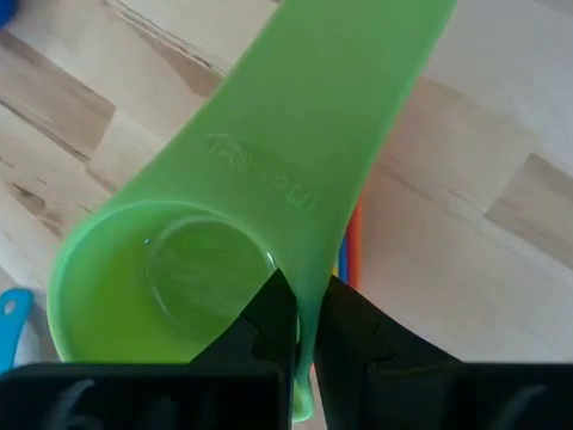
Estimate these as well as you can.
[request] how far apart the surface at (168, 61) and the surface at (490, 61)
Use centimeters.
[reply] Approximately 15.6 cm
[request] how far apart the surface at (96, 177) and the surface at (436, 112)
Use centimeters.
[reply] Approximately 18.5 cm
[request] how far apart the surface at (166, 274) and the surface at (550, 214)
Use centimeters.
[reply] Approximately 14.7 cm
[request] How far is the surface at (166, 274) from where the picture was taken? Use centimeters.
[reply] Approximately 12.5 cm
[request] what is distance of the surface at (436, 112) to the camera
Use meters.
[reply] Approximately 0.167 m
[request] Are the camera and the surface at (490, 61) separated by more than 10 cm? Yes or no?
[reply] Yes
